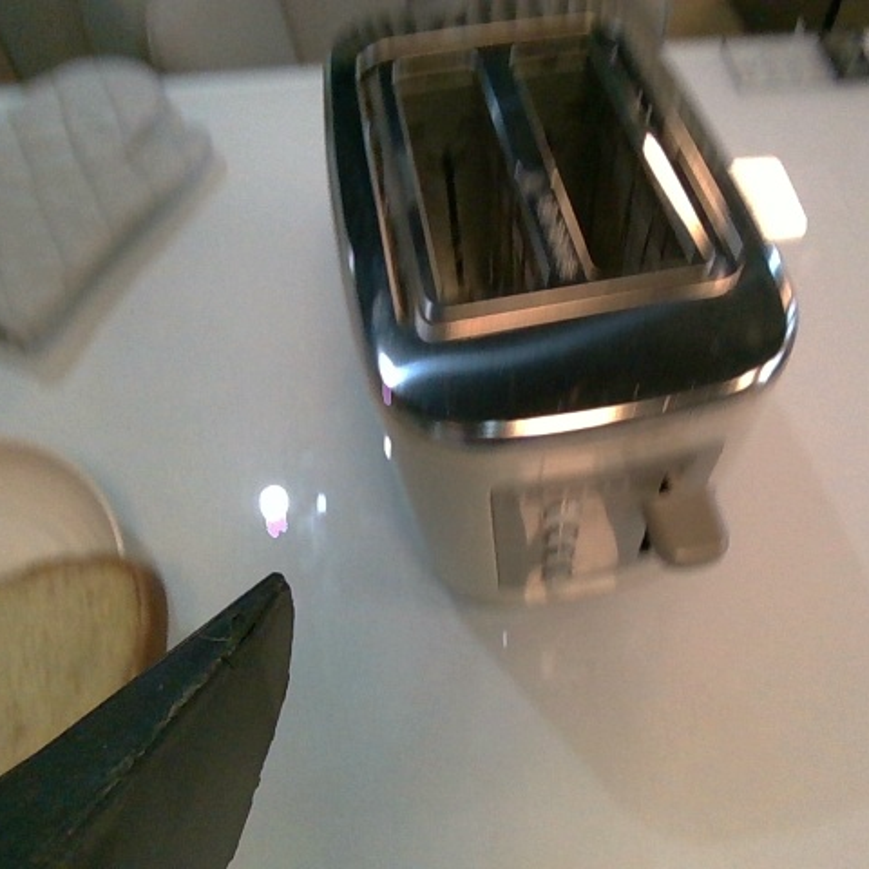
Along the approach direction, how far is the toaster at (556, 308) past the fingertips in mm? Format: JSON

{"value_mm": 155}

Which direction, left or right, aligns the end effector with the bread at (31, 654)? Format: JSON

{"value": "left"}

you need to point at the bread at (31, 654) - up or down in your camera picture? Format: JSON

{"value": "down"}

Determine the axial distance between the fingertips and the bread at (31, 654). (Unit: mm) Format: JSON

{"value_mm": 149}

